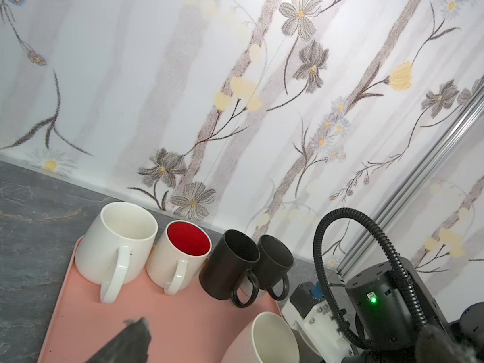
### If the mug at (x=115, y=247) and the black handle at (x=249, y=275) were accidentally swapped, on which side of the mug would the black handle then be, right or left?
left

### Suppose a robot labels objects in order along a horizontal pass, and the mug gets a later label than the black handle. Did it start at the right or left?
right

